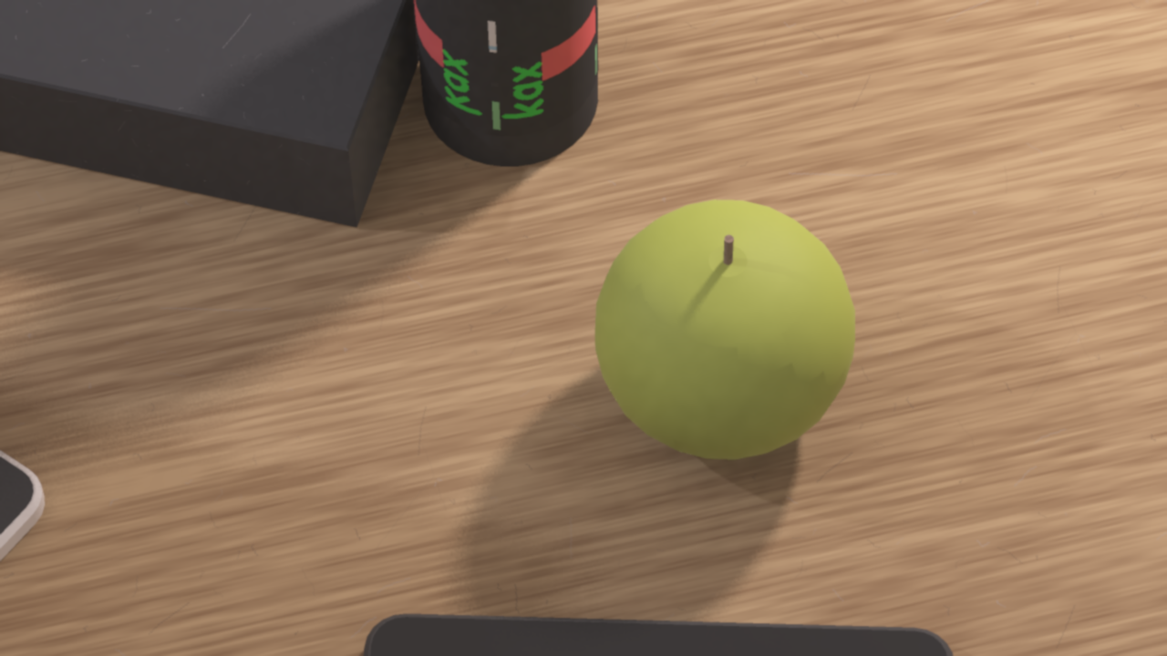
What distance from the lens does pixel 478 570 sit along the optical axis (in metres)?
0.914

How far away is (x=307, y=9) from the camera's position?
38.30 inches

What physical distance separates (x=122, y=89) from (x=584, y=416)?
0.525 ft

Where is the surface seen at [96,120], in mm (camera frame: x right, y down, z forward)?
(-138, -59, 966)

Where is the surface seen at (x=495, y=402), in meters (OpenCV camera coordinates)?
(-0.024, 0.021, 0.944)

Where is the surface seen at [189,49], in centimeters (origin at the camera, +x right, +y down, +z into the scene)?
(-11.2, -7.9, 96.5)

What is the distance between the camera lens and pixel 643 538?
0.919m

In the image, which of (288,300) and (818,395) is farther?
(288,300)

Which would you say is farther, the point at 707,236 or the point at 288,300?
the point at 288,300

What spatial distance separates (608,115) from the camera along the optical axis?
0.999 m

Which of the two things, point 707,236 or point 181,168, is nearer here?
point 707,236

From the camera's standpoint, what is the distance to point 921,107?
3.279 ft

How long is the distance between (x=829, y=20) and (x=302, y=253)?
175 mm

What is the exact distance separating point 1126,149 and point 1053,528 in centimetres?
13.1

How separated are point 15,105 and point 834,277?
0.800ft

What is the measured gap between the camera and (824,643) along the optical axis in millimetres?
891

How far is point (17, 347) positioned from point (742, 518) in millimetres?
210

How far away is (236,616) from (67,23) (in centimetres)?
18.4

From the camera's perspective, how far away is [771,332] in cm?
88.5

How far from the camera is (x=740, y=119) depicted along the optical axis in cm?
99.7

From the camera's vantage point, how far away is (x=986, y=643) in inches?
35.44
